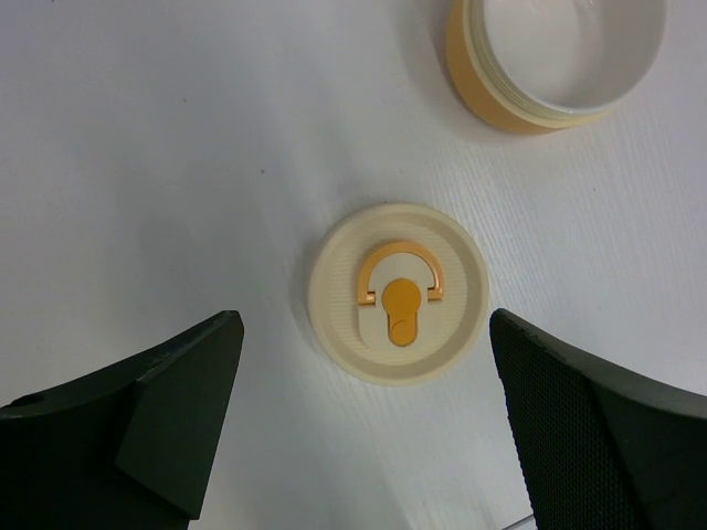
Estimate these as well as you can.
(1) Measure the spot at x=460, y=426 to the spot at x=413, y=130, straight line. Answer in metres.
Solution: 0.20 m
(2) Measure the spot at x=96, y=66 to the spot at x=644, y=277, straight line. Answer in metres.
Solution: 0.38 m
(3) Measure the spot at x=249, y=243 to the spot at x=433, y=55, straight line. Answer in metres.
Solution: 0.16 m
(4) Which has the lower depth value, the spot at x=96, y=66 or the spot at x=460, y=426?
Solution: the spot at x=96, y=66
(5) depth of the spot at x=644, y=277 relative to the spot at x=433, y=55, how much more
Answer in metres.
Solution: 0.04 m
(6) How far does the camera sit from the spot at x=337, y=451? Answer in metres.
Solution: 0.29 m
